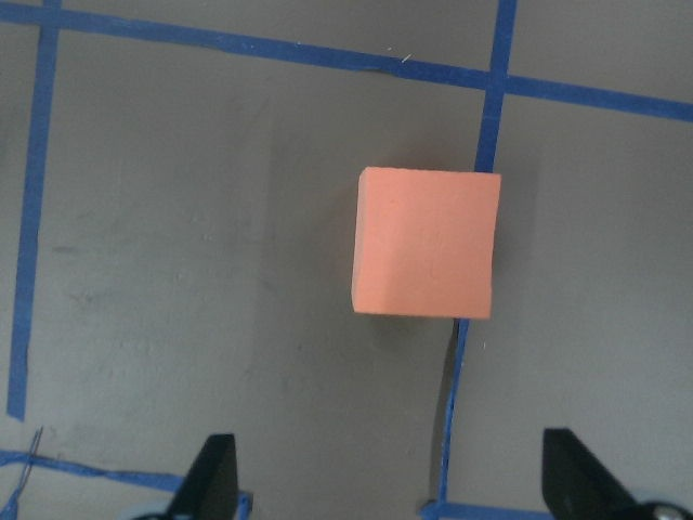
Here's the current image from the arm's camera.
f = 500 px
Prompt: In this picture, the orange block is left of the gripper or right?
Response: right

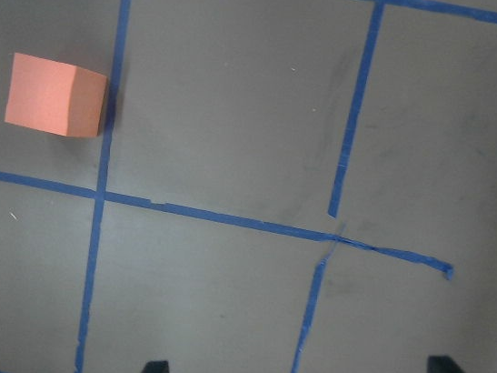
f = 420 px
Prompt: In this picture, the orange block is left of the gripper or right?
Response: left

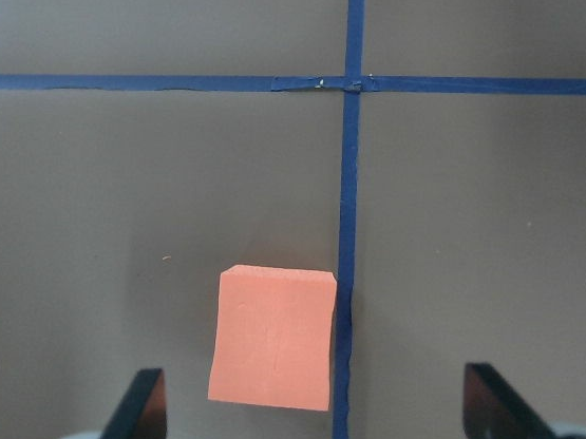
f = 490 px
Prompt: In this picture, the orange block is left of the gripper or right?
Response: left

